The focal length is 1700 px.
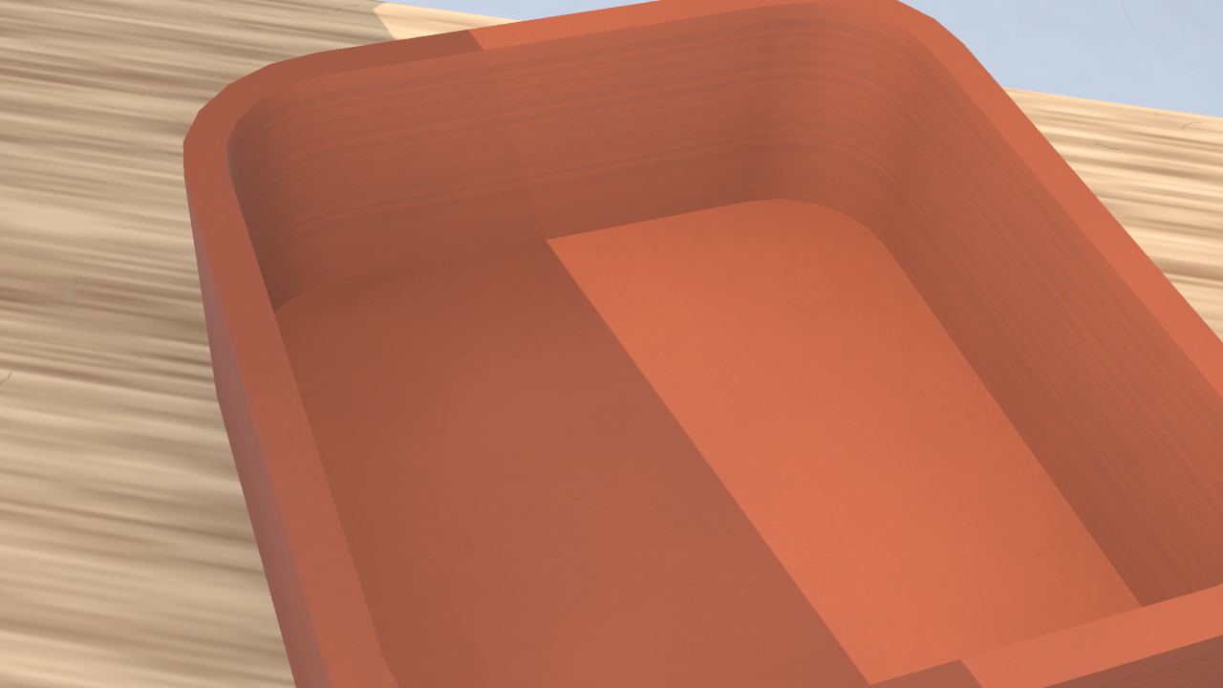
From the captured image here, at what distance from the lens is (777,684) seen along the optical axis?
0.772ft

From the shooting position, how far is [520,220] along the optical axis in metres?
0.295

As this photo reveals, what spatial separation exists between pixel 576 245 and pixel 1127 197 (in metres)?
0.108

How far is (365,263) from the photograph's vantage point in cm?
28.9

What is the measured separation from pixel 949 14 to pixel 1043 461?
141.7 centimetres

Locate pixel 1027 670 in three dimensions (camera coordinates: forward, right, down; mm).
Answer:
(188, 46, 36)

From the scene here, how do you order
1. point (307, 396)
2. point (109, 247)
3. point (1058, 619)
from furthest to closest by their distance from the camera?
point (109, 247), point (307, 396), point (1058, 619)

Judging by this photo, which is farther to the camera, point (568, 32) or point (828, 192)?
point (828, 192)

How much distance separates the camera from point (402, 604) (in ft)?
0.792

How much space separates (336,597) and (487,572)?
5.8cm

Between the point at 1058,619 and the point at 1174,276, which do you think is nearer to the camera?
the point at 1058,619

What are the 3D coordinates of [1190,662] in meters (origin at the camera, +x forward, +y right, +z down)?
(0.195, 0.067, 0.037)

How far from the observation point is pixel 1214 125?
13.46 inches

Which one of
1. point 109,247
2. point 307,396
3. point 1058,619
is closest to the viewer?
point 1058,619

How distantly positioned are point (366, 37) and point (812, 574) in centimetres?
15.9

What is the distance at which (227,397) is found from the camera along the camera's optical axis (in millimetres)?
247

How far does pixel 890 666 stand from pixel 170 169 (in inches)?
6.35

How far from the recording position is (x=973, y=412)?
0.904 ft

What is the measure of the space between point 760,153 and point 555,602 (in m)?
0.099

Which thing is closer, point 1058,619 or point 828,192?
point 1058,619

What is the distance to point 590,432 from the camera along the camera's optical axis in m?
0.268

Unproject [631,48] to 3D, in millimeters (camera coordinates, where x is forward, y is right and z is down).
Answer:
(278, 3, -48)

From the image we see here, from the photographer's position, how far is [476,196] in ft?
0.944
